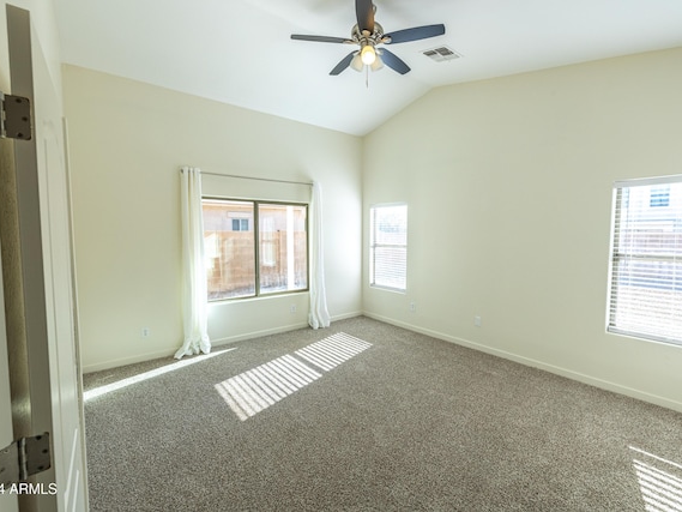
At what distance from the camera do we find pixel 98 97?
3536 millimetres

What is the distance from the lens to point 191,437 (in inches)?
99.7

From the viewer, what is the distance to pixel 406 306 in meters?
5.11

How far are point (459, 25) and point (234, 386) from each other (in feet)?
13.1

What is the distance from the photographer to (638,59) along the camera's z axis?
2807 millimetres

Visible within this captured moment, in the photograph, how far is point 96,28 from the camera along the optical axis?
302 centimetres

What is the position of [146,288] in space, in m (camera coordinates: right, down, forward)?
(-2.24, 0.38, 3.92)

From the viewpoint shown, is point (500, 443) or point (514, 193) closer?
point (500, 443)

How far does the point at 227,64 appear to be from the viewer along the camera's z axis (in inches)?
143

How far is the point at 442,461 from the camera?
220 cm

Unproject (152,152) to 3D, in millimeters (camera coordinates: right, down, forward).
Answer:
(-2145, -1181, 3869)

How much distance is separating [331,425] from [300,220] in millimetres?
3247

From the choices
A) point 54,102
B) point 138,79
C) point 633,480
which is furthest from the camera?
point 138,79

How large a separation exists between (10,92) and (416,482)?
2.53 meters

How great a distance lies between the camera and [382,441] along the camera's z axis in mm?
2415

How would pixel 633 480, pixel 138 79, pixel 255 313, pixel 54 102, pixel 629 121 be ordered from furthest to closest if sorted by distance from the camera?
pixel 255 313, pixel 138 79, pixel 629 121, pixel 633 480, pixel 54 102

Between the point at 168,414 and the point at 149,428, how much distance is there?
20 cm

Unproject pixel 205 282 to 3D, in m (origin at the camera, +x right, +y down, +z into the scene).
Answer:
(-1.67, 0.33, 4.16)

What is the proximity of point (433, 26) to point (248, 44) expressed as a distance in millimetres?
1976

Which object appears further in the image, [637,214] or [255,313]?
[255,313]

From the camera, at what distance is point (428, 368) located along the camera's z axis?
366 centimetres

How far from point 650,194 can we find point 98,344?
570cm

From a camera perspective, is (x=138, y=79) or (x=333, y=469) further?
(x=138, y=79)
